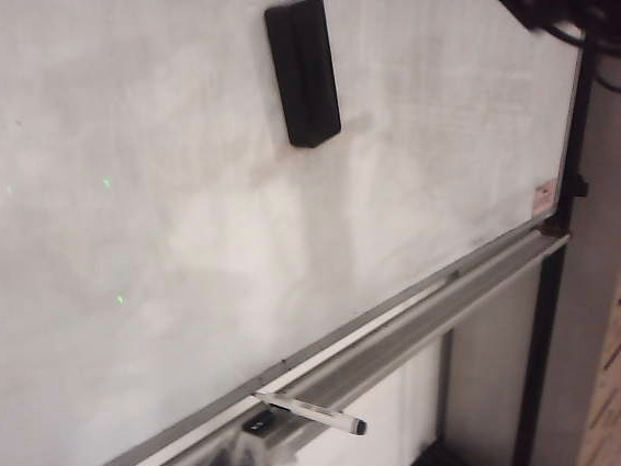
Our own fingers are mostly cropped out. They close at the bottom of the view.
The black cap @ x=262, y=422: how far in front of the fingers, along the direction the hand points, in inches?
12.4 in from the fingertips.
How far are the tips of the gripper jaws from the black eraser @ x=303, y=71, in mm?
About 410 mm from the black eraser @ x=303, y=71.
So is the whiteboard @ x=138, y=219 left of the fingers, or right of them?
That's left.
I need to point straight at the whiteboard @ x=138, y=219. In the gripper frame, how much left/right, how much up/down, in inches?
Move 4.1 in to the left and 3.2 in down.
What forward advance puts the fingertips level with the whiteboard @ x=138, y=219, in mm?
Approximately 297 mm.
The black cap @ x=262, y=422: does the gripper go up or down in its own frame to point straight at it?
In the gripper frame, pointing straight at the black cap @ x=262, y=422 requires the gripper to move down.
